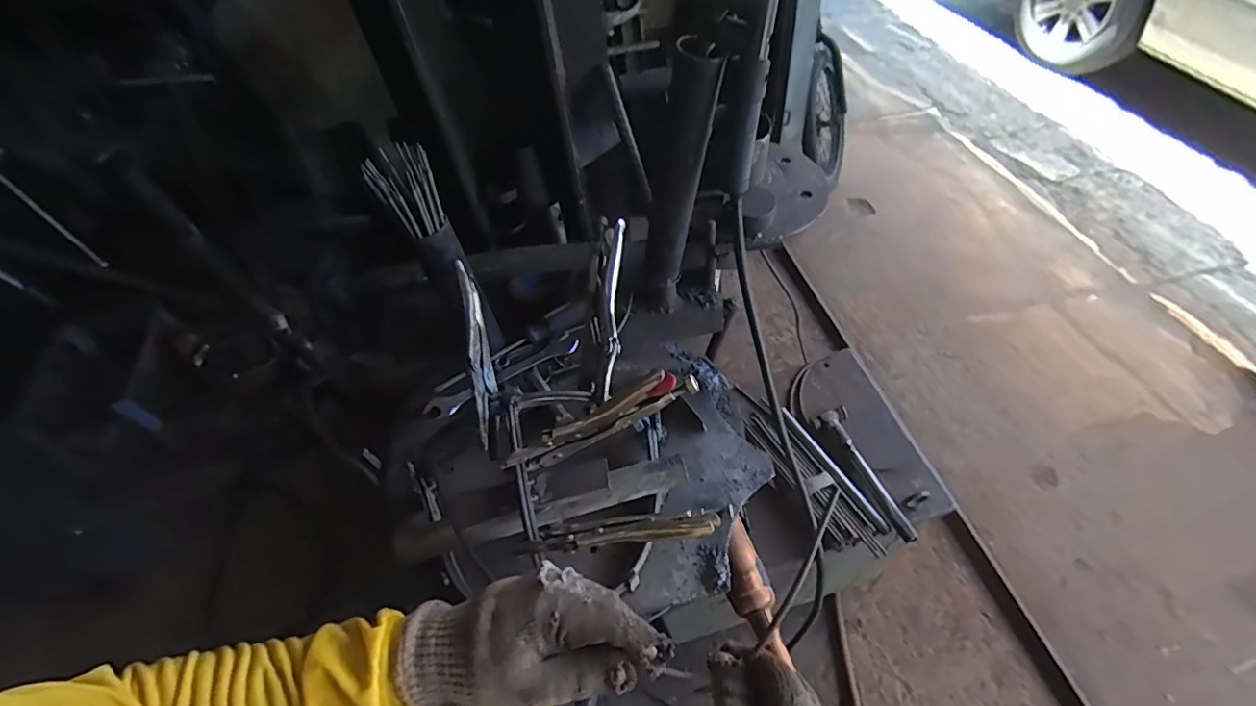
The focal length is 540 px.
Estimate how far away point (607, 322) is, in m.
0.559
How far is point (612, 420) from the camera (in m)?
0.459
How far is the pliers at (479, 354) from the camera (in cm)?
54.3
